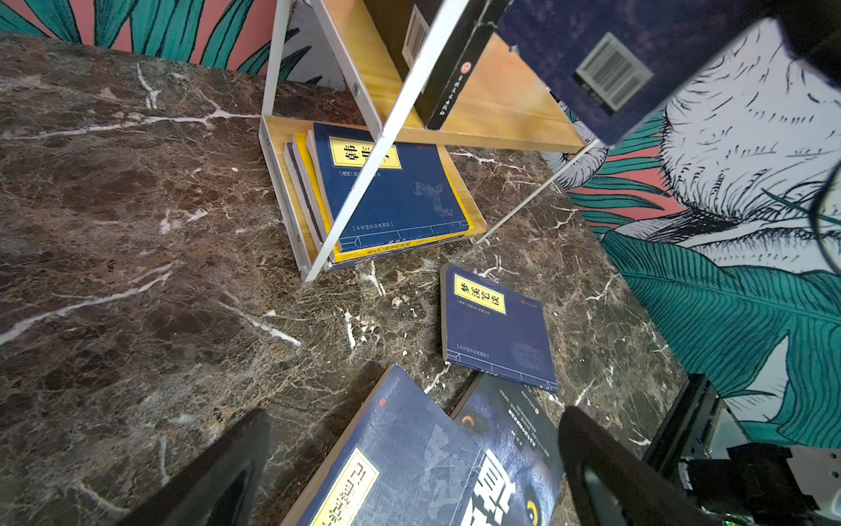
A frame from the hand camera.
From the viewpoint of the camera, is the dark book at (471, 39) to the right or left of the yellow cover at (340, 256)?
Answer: right
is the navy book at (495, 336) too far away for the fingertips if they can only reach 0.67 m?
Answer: no
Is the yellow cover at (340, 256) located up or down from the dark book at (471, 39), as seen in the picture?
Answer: down
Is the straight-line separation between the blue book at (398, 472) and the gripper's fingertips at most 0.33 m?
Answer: yes
